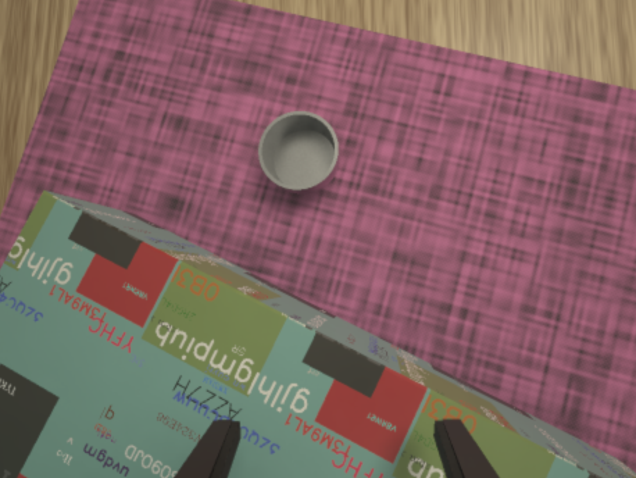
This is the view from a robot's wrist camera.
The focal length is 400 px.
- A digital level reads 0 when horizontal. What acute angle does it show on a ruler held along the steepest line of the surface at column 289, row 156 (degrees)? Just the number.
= 0
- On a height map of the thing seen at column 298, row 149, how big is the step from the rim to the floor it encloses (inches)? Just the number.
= 0.5
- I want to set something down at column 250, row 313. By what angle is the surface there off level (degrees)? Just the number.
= 0
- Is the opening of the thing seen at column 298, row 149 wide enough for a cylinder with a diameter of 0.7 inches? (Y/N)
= Y
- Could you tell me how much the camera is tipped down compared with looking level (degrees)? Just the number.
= 80
